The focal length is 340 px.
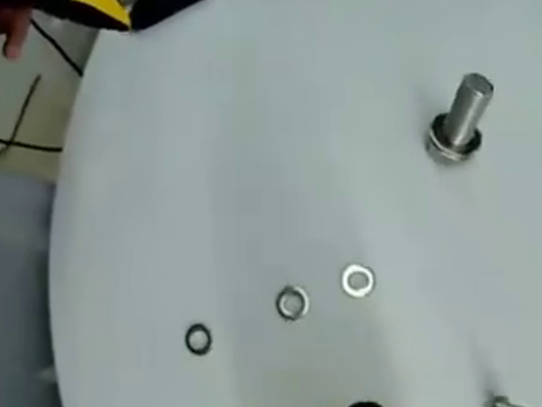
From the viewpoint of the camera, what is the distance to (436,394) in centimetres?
14.8

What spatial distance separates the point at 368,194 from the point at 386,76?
10.8 centimetres

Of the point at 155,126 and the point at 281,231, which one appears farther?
the point at 155,126

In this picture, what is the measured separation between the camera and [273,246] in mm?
206

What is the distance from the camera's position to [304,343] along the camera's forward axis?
0.18 metres

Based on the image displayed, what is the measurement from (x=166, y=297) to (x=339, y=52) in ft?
0.75

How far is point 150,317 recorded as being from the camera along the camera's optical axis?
20.5cm

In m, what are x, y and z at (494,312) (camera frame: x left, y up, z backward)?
(-0.128, -0.060, -0.159)

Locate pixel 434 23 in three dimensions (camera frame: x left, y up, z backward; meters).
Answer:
(-0.141, 0.183, -0.272)

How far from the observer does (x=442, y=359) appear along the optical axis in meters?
0.16

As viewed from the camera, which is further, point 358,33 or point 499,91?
point 358,33

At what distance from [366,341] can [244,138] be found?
0.16m

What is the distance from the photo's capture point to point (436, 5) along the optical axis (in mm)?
286

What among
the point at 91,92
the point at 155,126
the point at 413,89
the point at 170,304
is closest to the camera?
the point at 170,304

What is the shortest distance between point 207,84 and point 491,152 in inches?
9.04

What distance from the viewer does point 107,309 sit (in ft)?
0.71

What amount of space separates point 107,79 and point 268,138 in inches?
8.78

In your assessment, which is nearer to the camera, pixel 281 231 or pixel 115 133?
pixel 281 231

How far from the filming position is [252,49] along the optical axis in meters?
0.29

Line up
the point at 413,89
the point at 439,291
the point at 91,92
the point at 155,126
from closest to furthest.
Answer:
the point at 439,291 → the point at 413,89 → the point at 155,126 → the point at 91,92

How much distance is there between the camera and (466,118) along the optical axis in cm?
16.9

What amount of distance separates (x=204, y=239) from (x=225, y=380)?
88 millimetres

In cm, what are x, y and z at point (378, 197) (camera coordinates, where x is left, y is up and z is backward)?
(-6.6, 0.4, -20.5)
